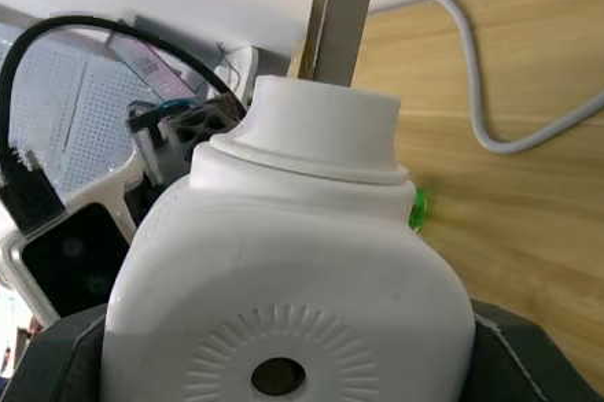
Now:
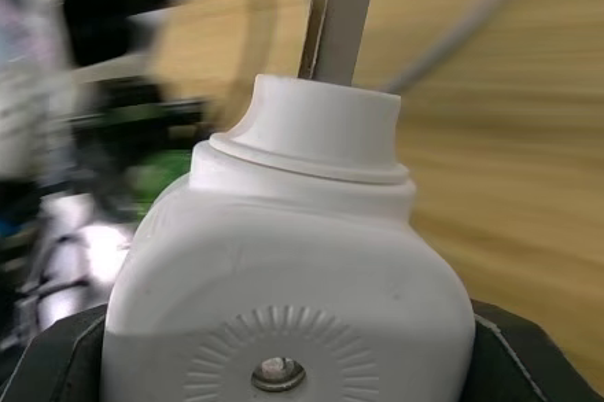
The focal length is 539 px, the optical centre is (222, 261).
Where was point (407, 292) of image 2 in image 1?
moved
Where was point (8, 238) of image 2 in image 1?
hidden
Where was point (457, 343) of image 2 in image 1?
on the gripper
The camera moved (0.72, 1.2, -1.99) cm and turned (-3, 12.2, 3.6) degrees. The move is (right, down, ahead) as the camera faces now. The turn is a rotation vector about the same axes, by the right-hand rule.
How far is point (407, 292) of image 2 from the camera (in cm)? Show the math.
Same point in image 1: it moved, so can't triangulate
Depth: about 7.6 cm
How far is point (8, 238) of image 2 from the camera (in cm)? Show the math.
Same point in image 1: hidden, so can't triangulate
Depth: about 35.3 cm
